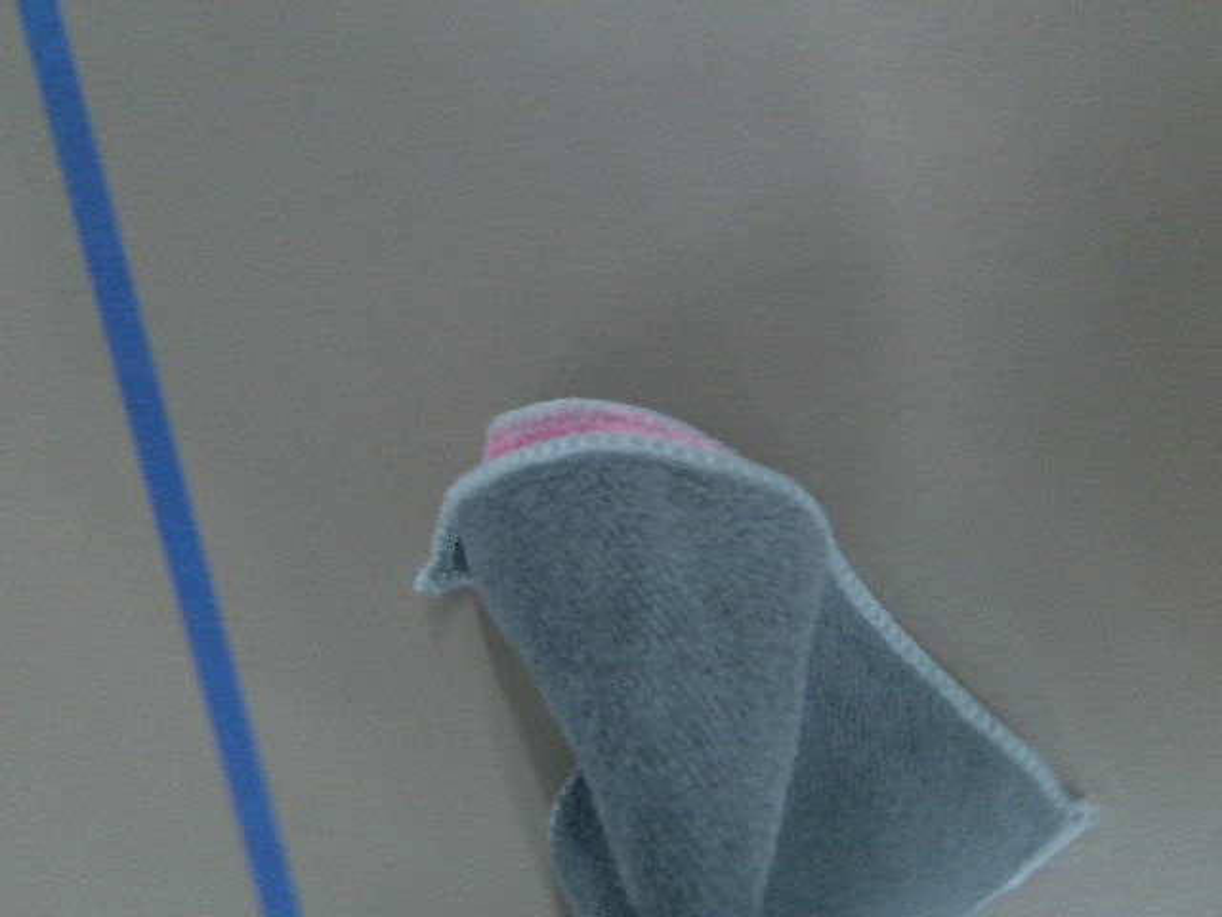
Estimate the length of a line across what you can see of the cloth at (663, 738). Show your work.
True size ≈ 9.7 cm
Endpoints: (551, 841), (850, 569)
Size in pixels = √((850 − 551)² + (841 − 569)²) = 404 px
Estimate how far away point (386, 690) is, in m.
0.218
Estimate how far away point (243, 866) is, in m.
0.224
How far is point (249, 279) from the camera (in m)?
0.210
